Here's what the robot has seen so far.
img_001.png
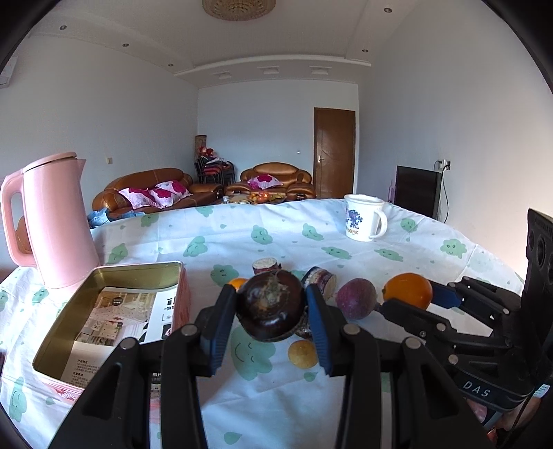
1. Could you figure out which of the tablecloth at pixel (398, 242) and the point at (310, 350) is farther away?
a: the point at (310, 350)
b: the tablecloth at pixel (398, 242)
b: the tablecloth at pixel (398, 242)
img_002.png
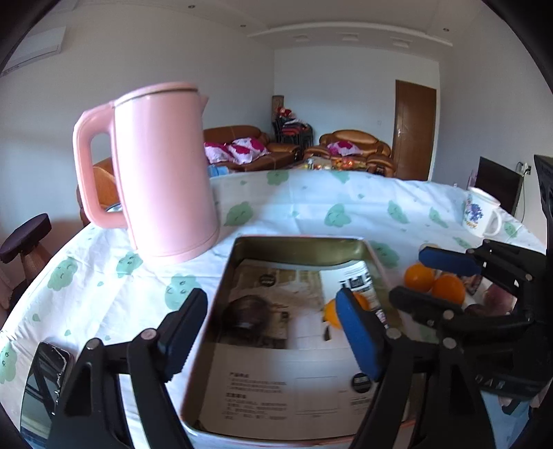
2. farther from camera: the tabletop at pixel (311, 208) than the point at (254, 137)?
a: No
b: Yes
a: No
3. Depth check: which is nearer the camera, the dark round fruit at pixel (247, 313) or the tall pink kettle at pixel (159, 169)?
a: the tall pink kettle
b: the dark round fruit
b: the dark round fruit
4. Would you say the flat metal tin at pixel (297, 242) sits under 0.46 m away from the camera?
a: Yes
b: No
a: Yes
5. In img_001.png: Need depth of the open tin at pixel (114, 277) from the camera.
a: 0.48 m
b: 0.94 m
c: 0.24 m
c: 0.24 m
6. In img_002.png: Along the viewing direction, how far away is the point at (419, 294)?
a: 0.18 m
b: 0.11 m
b: 0.11 m
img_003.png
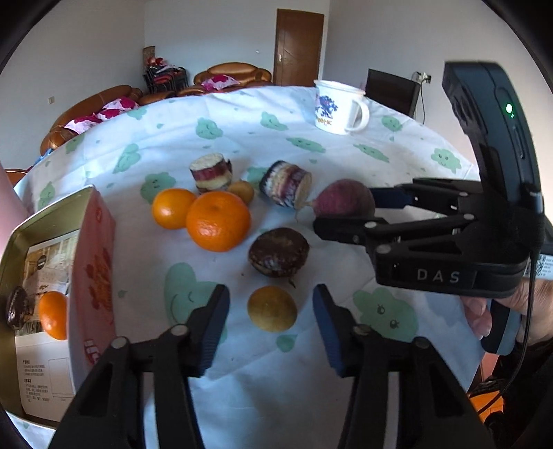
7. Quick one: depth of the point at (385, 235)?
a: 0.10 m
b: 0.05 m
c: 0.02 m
a: 0.10 m
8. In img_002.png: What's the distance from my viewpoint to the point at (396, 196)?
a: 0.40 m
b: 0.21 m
a: 0.40 m
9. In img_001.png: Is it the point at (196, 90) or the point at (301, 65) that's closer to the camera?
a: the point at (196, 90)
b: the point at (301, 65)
b: the point at (301, 65)
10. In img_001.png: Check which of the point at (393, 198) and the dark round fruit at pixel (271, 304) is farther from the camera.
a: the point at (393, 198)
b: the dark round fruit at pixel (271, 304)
a: the point at (393, 198)
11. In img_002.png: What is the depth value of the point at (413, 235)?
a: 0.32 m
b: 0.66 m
a: 0.32 m
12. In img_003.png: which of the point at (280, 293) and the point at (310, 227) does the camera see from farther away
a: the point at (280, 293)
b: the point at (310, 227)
b: the point at (310, 227)
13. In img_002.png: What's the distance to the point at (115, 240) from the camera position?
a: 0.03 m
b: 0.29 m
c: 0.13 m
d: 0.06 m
b: 0.29 m
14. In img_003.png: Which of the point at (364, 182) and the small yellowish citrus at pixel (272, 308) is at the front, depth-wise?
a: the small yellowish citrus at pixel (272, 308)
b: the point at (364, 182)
a: the small yellowish citrus at pixel (272, 308)
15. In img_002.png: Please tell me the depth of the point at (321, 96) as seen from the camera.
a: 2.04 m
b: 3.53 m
b: 3.53 m
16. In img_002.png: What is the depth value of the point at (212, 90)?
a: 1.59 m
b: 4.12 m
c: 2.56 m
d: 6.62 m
c: 2.56 m
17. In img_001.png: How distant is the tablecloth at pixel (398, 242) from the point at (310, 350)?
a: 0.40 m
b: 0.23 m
a: 0.40 m
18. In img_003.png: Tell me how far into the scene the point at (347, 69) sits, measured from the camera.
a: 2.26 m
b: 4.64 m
a: 2.26 m
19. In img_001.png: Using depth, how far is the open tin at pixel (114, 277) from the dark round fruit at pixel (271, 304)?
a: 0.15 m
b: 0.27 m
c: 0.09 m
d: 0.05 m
b: 0.27 m
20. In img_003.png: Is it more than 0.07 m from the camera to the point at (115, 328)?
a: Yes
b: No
a: Yes
